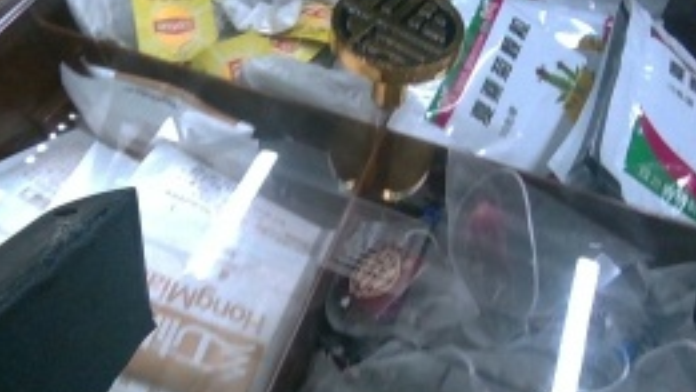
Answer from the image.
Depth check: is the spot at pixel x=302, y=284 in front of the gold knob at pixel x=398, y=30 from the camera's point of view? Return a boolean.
false
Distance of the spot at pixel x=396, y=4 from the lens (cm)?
14.3 cm
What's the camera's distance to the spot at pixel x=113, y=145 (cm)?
19.7 cm
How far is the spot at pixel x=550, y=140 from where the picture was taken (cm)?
18.5 cm
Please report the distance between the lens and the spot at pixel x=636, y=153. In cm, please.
16.8 cm
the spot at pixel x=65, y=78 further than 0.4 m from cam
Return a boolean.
false
